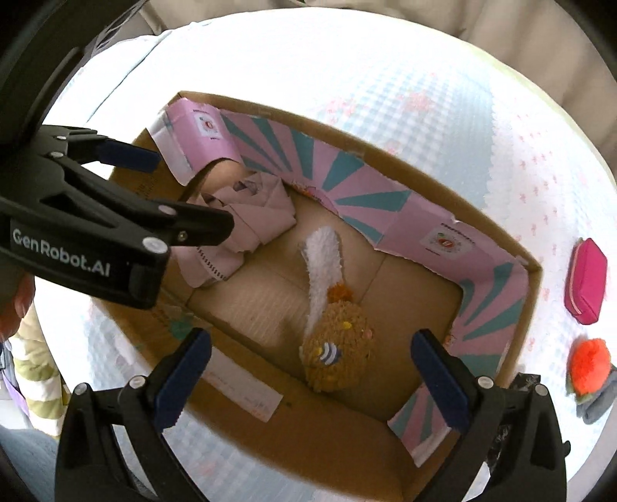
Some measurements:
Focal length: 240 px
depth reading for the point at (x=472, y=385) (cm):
6.1
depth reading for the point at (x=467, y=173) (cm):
19.4
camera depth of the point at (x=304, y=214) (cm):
20.6
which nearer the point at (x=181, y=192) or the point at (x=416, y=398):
point at (x=416, y=398)
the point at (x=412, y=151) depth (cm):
20.5
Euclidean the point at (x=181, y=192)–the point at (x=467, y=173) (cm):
30.5
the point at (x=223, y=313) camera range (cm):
19.3
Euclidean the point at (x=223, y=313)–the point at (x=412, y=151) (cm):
23.9
